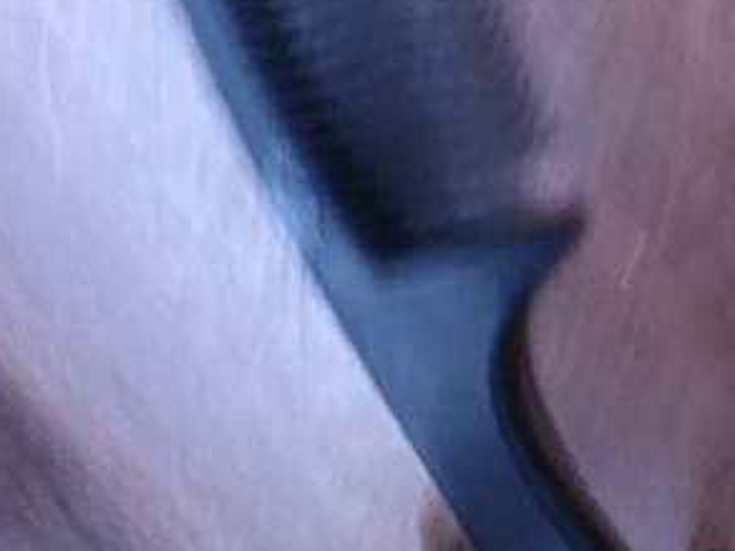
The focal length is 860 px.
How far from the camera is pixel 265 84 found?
0.245 feet

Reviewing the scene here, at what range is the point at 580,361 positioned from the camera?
78mm

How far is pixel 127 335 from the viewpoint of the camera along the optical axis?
95 millimetres

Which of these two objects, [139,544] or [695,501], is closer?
[695,501]

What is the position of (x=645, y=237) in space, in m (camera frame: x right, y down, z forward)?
(0.024, -0.003, 0.070)

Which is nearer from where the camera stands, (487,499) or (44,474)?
(487,499)

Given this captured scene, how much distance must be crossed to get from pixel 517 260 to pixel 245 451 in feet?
0.138

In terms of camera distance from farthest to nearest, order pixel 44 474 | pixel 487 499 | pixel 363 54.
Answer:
1. pixel 44 474
2. pixel 487 499
3. pixel 363 54

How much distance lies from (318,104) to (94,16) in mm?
25

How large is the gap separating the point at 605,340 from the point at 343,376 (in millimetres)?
27

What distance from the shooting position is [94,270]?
0.304ft

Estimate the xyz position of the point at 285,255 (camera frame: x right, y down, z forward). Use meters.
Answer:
(-0.008, -0.002, 0.083)

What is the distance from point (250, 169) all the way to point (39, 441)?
0.189 ft

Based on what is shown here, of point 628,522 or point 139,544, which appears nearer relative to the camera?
point 628,522

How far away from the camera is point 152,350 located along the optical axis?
0.313 feet

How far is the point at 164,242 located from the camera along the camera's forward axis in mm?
87

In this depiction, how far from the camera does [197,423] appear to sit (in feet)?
0.324

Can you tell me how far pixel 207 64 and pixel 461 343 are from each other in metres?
0.035

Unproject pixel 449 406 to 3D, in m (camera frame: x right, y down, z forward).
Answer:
(0.008, 0.013, 0.086)

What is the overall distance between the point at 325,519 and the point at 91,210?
44 mm

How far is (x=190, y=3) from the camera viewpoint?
73 mm

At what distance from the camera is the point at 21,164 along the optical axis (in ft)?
0.293

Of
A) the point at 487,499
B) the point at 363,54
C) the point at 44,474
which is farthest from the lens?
the point at 44,474
